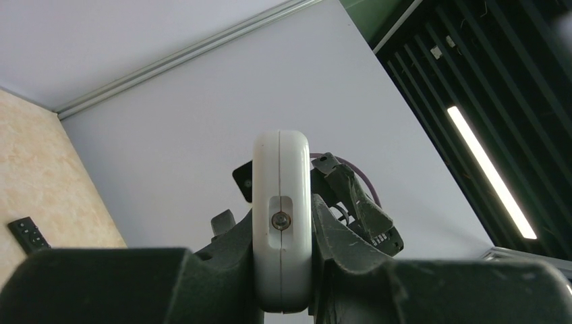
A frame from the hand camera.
Input: I want to know how far pixel column 206, row 86 is from pixel column 326, row 287. In mm, please. Number only.
Output: 896
Input: Is pixel column 326, row 287 less than 50 mm away from where the picture was taken?
Output: no
Input: What's the range from the camera to pixel column 445, row 221? In mm, please. Number only.
Output: 925
Input: Between pixel column 332, row 98 and pixel column 546, row 221, how far is it? In mm, please. Number only.
Output: 2109
Input: How much distance separates the camera from pixel column 206, row 86? In mm, please. Number only.
Output: 893
Input: 700 mm: is pixel column 332, row 98 farther than that from the camera?
Output: yes
